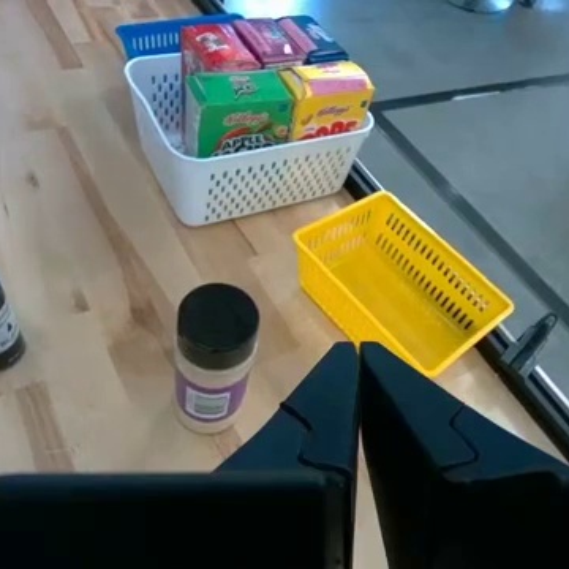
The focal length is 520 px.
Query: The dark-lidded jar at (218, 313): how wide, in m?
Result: About 0.042 meters.
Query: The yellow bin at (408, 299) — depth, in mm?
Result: About 455 millimeters.
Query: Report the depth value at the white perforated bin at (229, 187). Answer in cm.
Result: About 42.5 centimeters.
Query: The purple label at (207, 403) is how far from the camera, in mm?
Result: About 318 millimeters.
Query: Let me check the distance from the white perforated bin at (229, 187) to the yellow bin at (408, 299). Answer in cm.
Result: About 18.0 centimeters.
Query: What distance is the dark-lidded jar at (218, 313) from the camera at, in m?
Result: About 0.281 meters.
